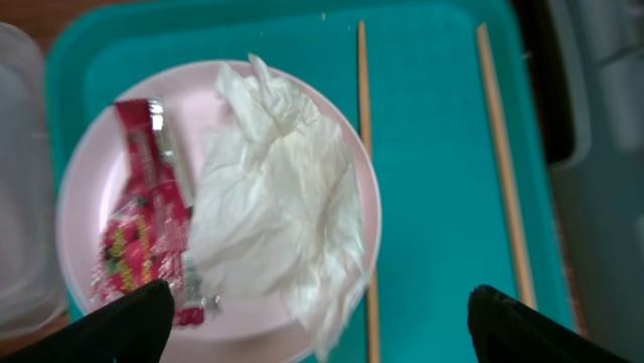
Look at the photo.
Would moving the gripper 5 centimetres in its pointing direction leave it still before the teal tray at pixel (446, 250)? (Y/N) Y
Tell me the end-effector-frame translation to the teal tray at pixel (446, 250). Using the gripper's own axes, the move from the fingertips to the teal tray at pixel (446, 250) is 0.084 metres right, 0.067 metres down and 0.109 metres forward.
